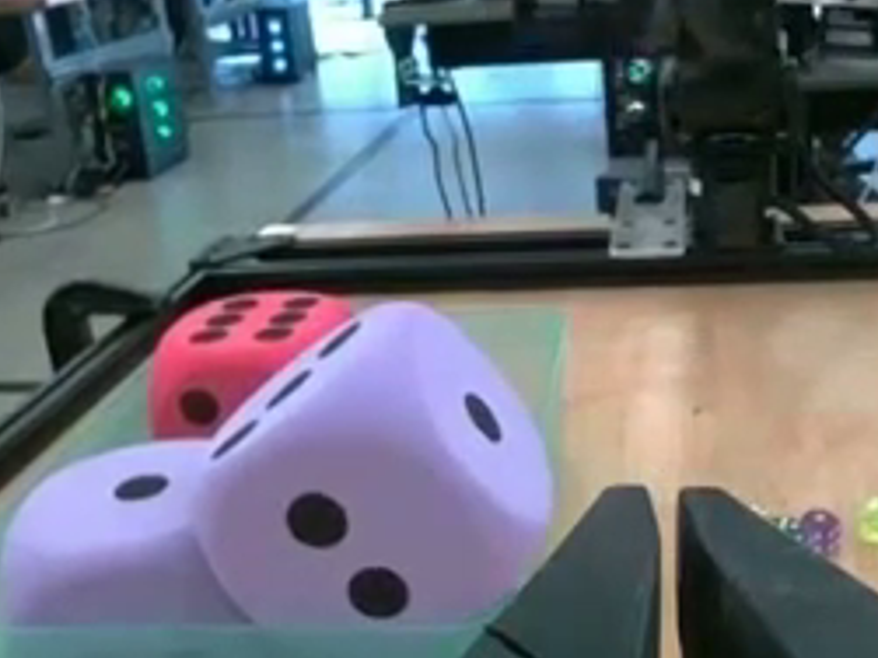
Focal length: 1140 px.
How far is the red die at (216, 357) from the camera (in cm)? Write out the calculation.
Actual span ≈ 8.5 cm
Edge pixels: (148, 414), (297, 292)
Span in pixels = √((297 − 148)² + (414 − 292)²) = 193 px
Distance = focal length × actual span / span in pixels = 1140 × 8.5 / 193 = 50.2 cm
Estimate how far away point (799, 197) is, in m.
0.79
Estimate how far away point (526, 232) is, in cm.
84.1
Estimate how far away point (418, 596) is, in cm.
31.0
